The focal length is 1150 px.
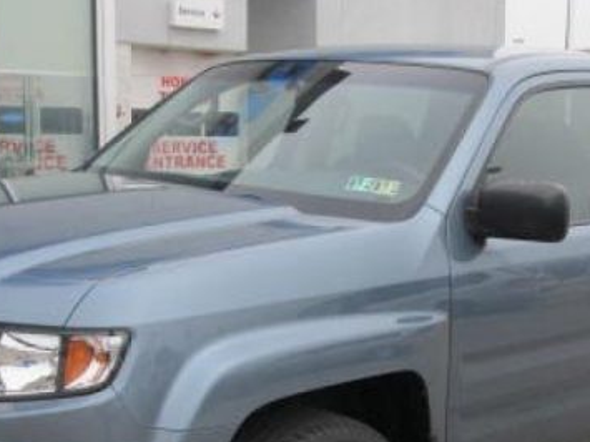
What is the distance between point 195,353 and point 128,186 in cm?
126

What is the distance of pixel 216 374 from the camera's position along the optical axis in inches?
114

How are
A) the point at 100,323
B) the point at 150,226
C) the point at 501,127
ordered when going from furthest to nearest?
1. the point at 501,127
2. the point at 150,226
3. the point at 100,323

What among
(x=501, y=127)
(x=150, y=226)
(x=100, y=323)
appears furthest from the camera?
(x=501, y=127)

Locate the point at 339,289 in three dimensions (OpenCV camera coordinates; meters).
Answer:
(0.13, 0.20, 3.27)

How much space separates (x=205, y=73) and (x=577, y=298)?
1902 millimetres

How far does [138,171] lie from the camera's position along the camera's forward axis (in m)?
4.40

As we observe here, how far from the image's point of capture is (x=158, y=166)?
4.42 m

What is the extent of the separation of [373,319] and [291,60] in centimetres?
162

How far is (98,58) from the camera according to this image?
10442 millimetres

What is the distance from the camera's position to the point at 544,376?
155 inches

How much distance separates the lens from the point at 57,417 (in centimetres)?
279

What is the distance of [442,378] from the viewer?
3554 mm

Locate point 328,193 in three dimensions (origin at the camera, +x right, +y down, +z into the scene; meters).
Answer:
(0.11, -0.09, 3.78)

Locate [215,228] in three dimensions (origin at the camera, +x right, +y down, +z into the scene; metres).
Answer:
(-0.23, 0.02, 3.32)

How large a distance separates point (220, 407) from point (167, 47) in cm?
2229

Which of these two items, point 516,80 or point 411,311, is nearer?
point 411,311

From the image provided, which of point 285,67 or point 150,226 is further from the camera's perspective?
point 285,67

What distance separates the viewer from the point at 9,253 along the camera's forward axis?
9.98ft

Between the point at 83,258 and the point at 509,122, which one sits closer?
the point at 83,258

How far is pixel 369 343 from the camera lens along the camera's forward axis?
3291 millimetres

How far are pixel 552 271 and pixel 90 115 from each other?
7.23m

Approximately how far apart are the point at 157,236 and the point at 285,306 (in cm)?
41
